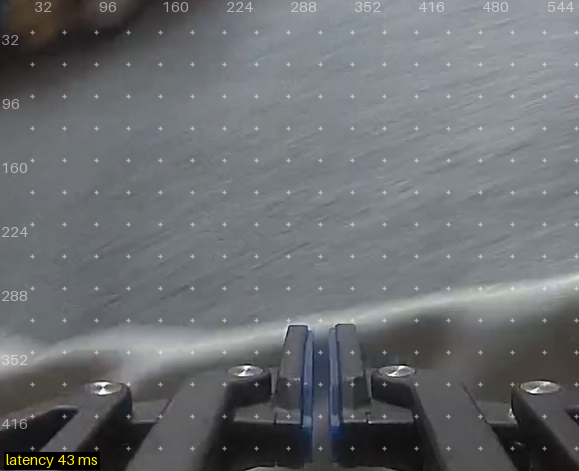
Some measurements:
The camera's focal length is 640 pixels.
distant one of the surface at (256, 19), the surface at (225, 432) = surface at (256, 19)
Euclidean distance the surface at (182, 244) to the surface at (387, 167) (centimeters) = 7.7
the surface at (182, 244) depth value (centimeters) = 23.0
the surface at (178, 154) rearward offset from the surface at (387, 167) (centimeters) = 4.5
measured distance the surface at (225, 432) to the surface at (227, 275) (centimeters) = 13.0
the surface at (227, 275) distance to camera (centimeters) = 21.5
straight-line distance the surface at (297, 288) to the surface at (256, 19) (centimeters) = 15.7
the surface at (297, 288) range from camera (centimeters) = 20.1
